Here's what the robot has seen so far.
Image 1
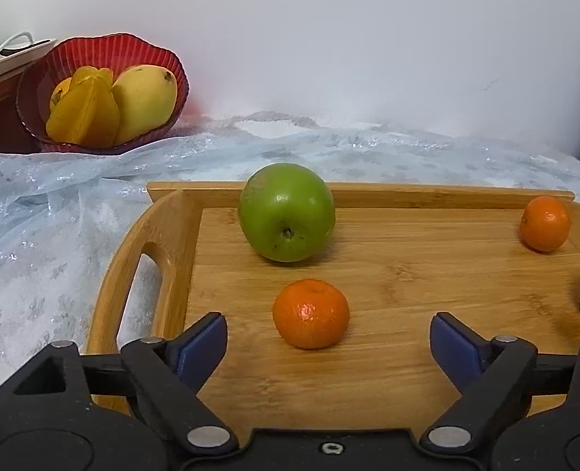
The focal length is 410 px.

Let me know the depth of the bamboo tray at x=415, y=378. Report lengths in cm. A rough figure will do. The depth is 19 centimeters.
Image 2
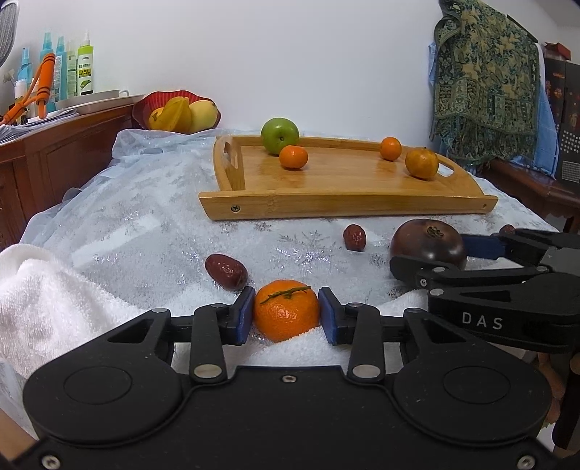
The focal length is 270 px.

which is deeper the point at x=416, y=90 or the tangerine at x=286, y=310 The point at x=416, y=90 is further away.
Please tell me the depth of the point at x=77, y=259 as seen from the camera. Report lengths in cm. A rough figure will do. Approximately 18 centimeters.
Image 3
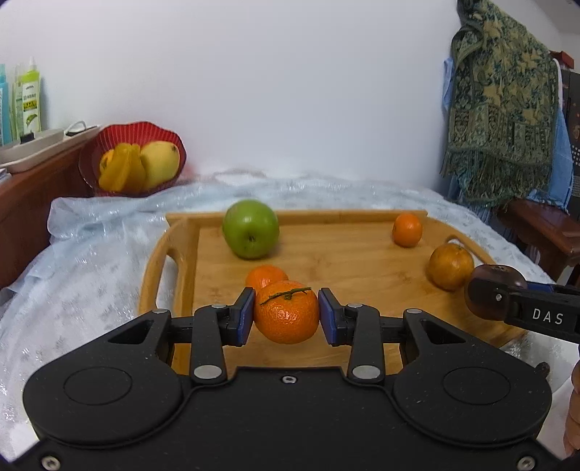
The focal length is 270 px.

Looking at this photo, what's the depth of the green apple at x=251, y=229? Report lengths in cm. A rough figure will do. 26 centimeters.
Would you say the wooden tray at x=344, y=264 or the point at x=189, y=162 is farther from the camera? Looks like the point at x=189, y=162.
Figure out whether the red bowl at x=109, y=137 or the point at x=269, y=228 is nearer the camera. Should be the point at x=269, y=228.
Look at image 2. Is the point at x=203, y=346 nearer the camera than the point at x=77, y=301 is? yes
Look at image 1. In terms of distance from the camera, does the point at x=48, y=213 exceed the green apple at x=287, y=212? yes
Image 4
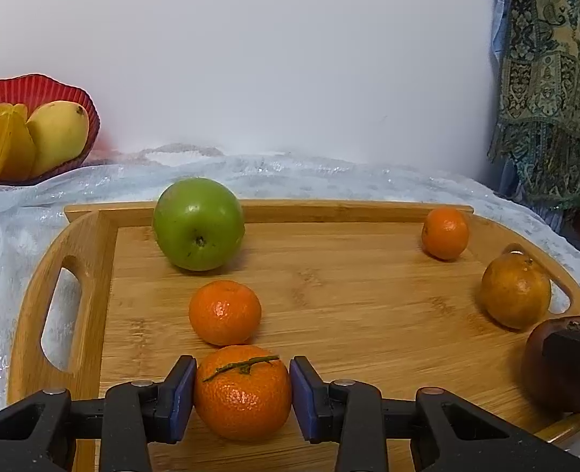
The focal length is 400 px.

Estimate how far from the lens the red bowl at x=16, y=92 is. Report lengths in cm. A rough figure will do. I'd say 44 centimeters.
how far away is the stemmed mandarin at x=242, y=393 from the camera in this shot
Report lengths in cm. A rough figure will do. It's 12 centimeters away.
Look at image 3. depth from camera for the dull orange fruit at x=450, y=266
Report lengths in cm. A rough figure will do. The dull orange fruit at x=450, y=266 sits about 24 centimeters away.
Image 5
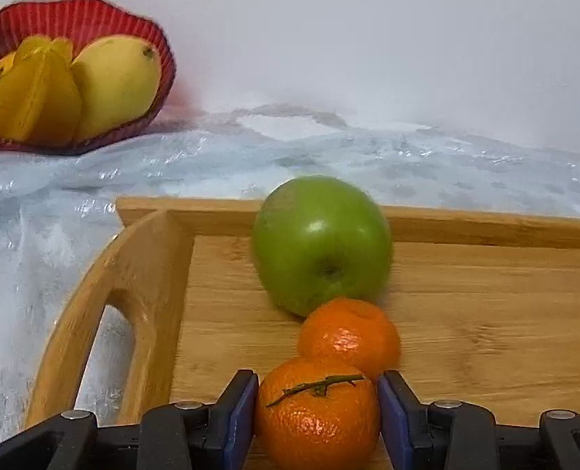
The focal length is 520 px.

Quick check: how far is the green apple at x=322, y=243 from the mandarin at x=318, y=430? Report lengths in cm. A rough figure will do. Approximately 8 centimeters.
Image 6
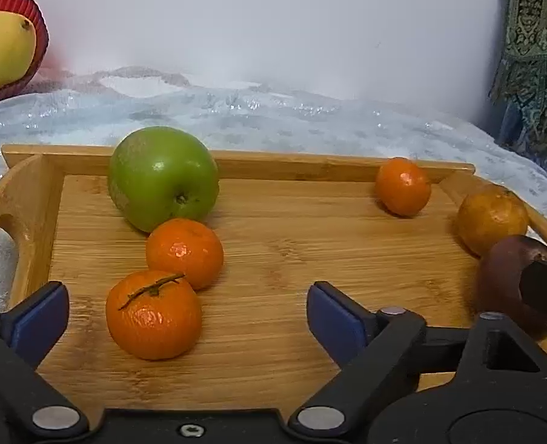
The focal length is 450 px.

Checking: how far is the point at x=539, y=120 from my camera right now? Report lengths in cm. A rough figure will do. 58 centimeters.
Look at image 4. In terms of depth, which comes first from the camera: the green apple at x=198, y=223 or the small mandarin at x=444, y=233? The green apple.
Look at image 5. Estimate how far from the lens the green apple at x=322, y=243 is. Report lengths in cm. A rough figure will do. It's 19 centimeters away.
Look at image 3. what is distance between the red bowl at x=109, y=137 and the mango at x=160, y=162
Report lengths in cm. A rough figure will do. 18 centimeters or so.
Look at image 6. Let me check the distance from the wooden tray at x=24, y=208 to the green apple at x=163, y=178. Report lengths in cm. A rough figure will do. Roughly 8 centimeters.
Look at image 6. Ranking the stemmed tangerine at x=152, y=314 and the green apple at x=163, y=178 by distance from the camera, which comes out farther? It would be the green apple.
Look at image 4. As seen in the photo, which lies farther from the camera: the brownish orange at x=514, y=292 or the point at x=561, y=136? The point at x=561, y=136, it's more distant.
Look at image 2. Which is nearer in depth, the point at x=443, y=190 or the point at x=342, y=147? It looks like the point at x=443, y=190 is nearer.
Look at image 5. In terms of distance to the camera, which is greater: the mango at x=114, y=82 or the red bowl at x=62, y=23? I'd go with the red bowl.
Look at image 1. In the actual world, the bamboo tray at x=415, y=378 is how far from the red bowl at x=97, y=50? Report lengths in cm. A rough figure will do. It comes to 54 centimeters.
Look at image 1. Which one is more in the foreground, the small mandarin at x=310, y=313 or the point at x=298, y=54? Closer: the small mandarin at x=310, y=313
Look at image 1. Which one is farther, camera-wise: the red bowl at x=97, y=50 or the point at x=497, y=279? The red bowl at x=97, y=50 is the more distant one.
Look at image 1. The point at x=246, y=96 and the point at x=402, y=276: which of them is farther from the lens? Farther: the point at x=246, y=96
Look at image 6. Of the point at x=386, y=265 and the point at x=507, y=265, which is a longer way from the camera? That's the point at x=386, y=265.
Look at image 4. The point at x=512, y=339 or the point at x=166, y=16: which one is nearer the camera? Should be the point at x=512, y=339.
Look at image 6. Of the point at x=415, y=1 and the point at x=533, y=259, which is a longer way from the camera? Looks like the point at x=415, y=1.
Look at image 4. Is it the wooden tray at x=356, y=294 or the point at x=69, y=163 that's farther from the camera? Looks like the point at x=69, y=163.
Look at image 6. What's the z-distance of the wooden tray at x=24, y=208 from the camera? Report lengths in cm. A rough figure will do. I'd estimate 21 centimeters.
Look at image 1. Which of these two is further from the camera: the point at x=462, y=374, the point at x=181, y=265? the point at x=181, y=265
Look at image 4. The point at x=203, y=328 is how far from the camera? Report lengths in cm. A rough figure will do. Around 19 centimeters.
